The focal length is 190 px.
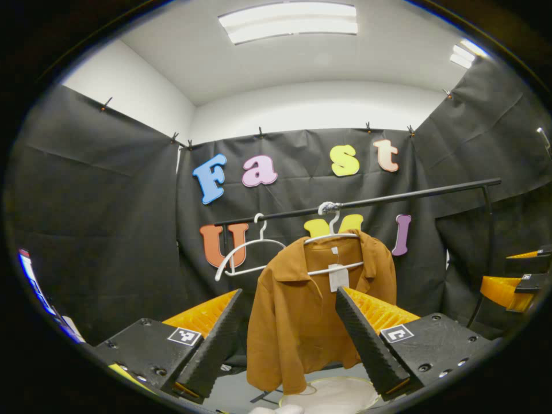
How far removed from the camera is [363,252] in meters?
0.370

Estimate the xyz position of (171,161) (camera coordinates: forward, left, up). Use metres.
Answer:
(1.030, 0.690, 0.335)

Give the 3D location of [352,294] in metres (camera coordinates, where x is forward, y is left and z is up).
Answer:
(0.122, -0.060, -0.080)

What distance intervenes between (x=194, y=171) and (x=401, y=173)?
4.288 ft

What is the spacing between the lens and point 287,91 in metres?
1.729

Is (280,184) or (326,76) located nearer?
(280,184)

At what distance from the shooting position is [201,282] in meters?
0.962

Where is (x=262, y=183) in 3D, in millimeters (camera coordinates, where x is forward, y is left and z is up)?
(1039, 78, 155)

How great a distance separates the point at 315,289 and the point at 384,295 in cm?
16.4

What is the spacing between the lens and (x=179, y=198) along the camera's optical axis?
1041 mm

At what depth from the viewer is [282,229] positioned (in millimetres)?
970

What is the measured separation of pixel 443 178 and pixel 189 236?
5.299 ft

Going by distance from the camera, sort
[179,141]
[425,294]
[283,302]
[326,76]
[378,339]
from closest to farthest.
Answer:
[378,339] < [283,302] < [425,294] < [179,141] < [326,76]

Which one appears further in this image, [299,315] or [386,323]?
[299,315]

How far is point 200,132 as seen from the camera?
178.6 cm

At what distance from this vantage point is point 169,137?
102.4 centimetres

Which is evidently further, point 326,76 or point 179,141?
point 326,76

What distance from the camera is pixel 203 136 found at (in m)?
1.765

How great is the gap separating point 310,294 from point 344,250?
0.452ft

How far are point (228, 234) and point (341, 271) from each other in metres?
0.755

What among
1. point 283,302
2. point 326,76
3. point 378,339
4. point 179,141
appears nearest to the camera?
point 378,339

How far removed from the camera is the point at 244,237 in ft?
3.183

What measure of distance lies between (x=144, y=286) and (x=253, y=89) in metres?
2.451
